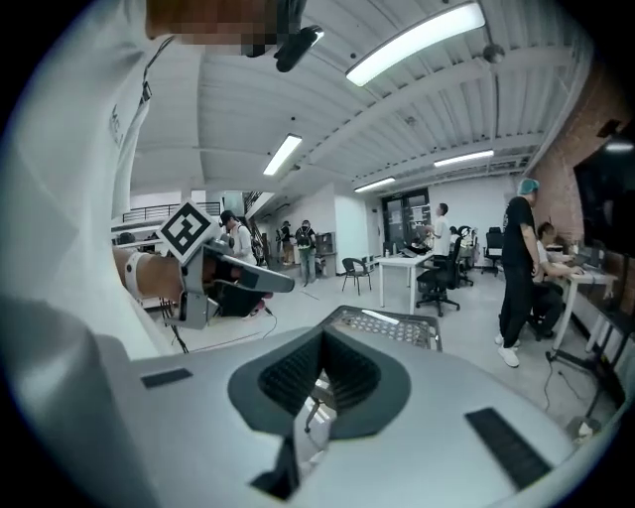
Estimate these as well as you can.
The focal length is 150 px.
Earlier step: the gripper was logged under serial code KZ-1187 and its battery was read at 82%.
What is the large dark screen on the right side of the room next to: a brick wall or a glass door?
a brick wall
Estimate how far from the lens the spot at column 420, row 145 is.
2.32 meters
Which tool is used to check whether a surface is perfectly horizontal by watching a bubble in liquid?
a spirit level
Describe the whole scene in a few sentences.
A wide fisheye view shows a bright indoor workspace with a pale floor, a white ribbed ceiling and long strip lights. Several people are standing or sitting around the room among desks and chairs. In the foreground are a grey device with a dark ribbed part and, on the left, an arm with a black-and-white square marker near the wrist.
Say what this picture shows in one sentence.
It shows a fisheye view over a grey gripper device in a busy open workspace, with people, furniture and equipment in the background.
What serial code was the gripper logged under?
The gripper was logged under serial code KZ-1187.
